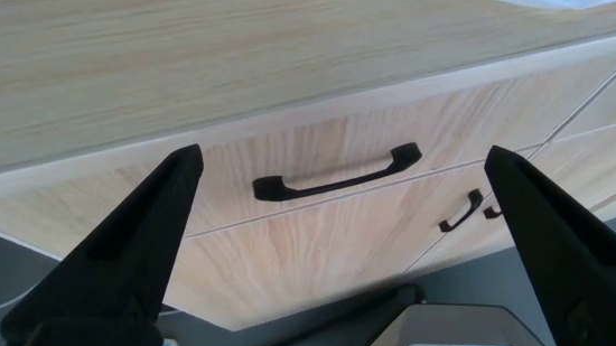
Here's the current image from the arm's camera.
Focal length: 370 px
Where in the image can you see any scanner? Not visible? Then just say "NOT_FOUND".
NOT_FOUND

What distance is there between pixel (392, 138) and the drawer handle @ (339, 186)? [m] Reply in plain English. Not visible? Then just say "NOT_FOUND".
I get 0.048 metres.

